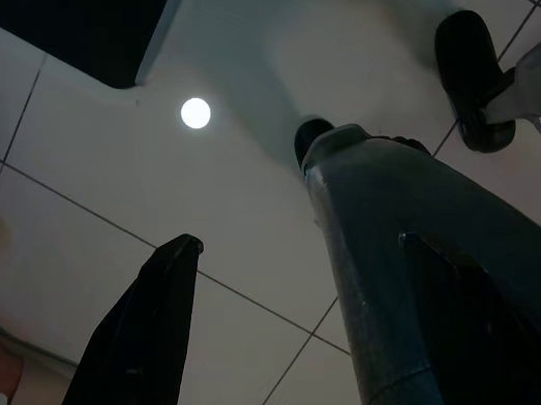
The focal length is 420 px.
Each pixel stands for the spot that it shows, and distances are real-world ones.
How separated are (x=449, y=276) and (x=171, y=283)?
56mm

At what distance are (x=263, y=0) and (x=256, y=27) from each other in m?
0.034

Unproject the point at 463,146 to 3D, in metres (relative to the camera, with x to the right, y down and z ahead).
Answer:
(0.270, -0.079, 0.589)

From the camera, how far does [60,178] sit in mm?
620

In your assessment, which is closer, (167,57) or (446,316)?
(446,316)

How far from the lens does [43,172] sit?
2.025 ft

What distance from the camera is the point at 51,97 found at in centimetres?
58.1

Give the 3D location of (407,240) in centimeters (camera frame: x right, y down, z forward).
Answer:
(3.5, 1.0, 11.0)

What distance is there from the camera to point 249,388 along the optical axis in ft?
2.368

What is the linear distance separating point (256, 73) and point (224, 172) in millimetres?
145

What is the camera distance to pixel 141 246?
25.50 inches

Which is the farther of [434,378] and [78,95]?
[78,95]

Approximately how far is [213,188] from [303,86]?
195mm

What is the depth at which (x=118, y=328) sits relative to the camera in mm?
73

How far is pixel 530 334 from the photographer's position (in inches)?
2.78

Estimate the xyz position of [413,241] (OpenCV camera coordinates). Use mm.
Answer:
(36, 10, 106)

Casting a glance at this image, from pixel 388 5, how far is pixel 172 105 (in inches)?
12.49

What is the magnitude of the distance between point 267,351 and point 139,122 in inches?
16.53

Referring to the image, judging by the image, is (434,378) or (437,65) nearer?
(434,378)

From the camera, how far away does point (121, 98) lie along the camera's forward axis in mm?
577

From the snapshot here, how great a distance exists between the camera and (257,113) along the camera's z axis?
582 millimetres
